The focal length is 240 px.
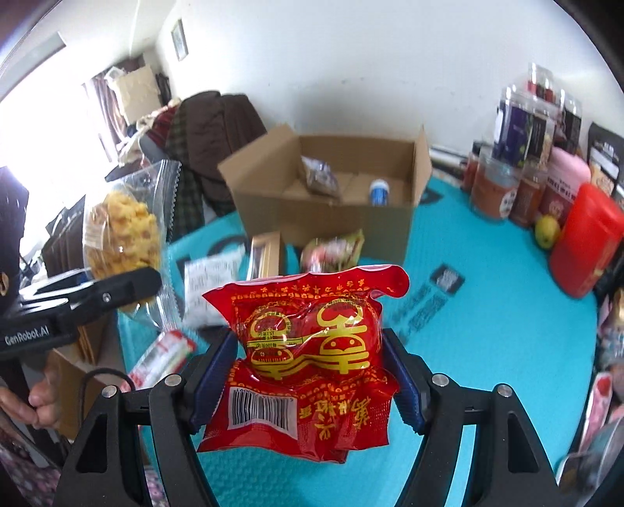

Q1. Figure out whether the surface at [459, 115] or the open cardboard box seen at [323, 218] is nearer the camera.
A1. open cardboard box seen at [323, 218]

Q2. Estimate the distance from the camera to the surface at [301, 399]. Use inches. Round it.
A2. 3

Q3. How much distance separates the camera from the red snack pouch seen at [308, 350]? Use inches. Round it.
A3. 4

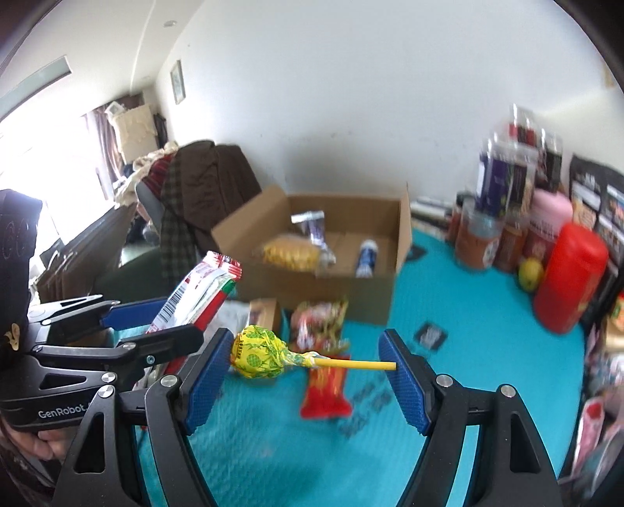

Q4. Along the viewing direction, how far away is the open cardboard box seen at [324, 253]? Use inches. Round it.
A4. 16

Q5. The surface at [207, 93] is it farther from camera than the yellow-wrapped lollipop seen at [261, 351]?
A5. yes

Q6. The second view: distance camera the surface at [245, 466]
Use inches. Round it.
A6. 7

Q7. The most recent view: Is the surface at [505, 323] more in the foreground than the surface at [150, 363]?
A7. no

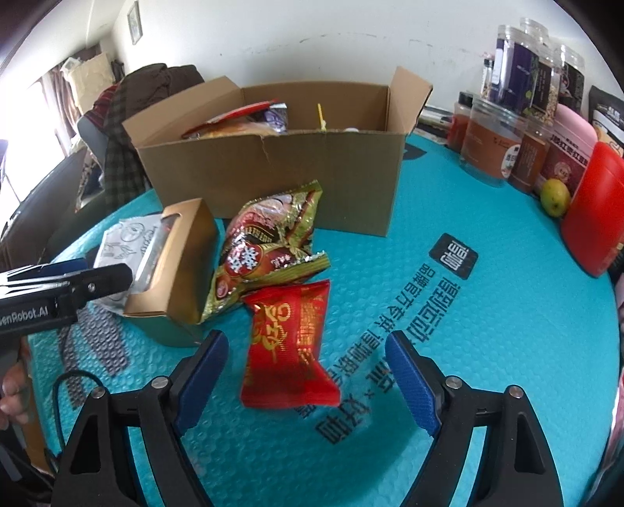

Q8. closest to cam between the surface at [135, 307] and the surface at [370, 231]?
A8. surface at [135, 307]

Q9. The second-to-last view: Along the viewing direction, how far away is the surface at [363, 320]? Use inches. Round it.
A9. 12

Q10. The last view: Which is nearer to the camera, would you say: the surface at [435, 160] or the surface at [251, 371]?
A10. surface at [251, 371]

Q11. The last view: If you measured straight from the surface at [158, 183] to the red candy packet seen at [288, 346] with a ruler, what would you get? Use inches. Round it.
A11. 8

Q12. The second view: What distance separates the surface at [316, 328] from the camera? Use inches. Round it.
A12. 10

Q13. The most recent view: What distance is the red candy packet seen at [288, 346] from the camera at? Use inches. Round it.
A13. 4

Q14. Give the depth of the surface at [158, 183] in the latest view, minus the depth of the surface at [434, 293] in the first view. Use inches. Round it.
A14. -2

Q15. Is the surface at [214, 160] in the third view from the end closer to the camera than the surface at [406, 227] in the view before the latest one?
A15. no

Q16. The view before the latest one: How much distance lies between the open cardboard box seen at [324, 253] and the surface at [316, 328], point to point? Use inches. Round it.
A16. 7

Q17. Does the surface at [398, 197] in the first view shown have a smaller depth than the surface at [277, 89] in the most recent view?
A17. no

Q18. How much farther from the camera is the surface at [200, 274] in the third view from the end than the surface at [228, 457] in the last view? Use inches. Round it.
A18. 7

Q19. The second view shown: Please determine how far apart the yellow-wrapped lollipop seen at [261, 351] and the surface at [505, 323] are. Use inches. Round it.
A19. 14

